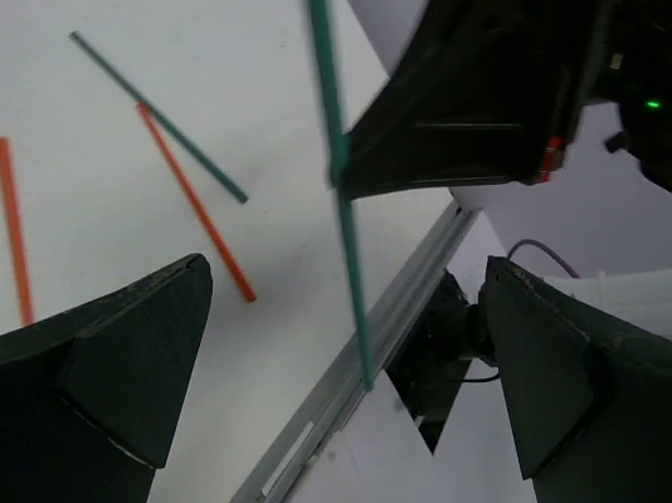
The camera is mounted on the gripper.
From the fingertips, the distance to the teal chopstick at 77,39 comes to 344 mm.
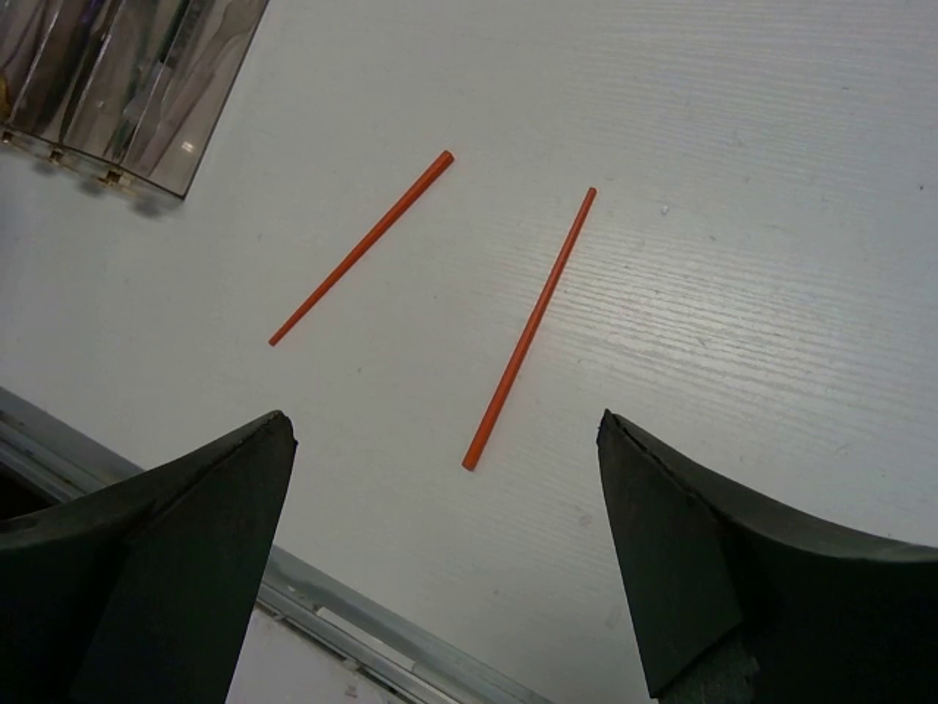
From the fingertips, the distance to the orange-red chopstick at 444,160 comes to 285 mm.
